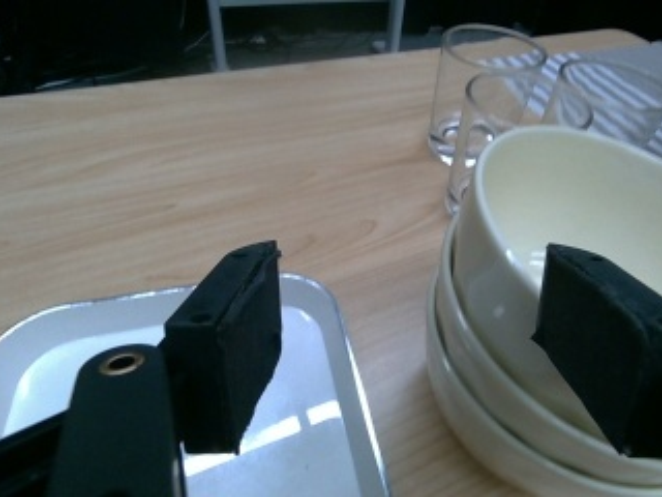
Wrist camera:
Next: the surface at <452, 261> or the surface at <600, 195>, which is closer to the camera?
the surface at <452, 261>
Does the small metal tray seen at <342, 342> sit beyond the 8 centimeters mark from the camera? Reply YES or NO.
YES
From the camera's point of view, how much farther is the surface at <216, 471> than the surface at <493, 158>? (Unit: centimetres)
3.3 centimeters
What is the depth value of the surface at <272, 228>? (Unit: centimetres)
29.0 centimeters
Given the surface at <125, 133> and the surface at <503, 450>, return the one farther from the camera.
the surface at <125, 133>
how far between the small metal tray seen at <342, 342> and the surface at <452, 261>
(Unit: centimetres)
7.6 centimeters
